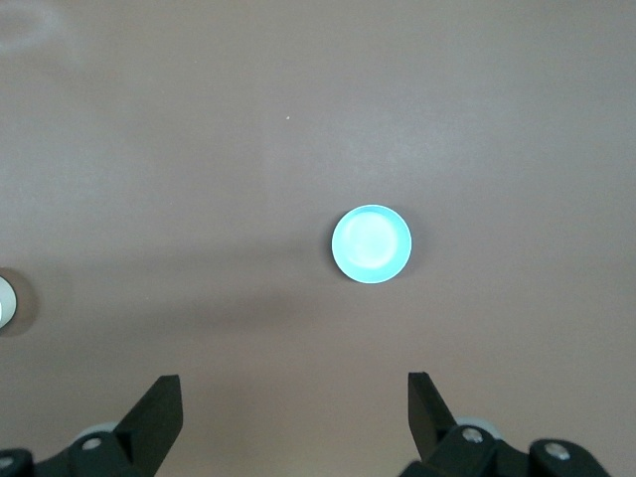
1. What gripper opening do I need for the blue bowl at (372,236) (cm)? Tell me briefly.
For the blue bowl at (372,236), the width is 12.0 cm.
